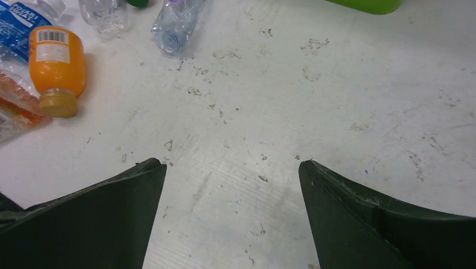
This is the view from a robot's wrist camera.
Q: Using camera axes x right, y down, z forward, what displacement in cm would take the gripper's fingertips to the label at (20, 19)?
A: (-31.6, -18.7, 20.6)
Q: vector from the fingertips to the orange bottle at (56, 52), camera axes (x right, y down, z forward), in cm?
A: (-23.2, -12.5, 16.6)
